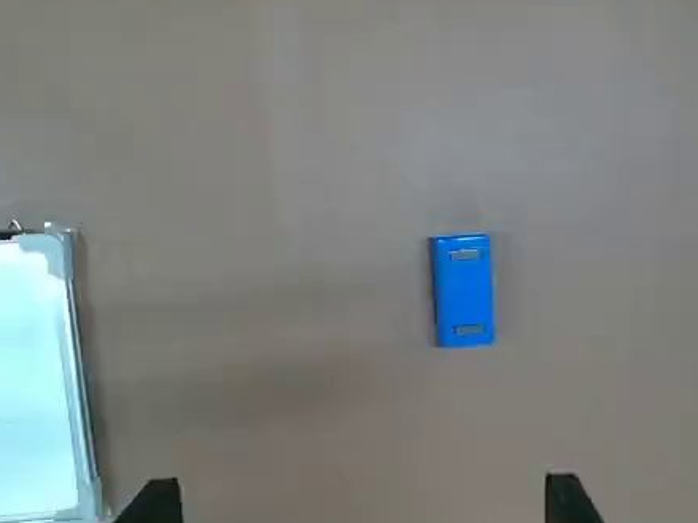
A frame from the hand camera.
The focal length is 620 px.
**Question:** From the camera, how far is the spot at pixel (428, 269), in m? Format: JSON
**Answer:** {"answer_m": 0.611}

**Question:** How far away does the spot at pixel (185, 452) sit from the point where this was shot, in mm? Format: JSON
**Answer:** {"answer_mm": 638}

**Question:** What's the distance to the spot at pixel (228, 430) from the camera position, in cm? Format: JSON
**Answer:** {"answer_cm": 63.4}

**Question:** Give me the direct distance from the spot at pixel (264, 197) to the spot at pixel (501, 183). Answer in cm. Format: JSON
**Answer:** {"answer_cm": 23.3}

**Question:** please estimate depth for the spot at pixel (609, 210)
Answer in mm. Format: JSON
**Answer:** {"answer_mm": 598}

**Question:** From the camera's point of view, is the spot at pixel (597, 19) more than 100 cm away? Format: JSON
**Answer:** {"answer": false}

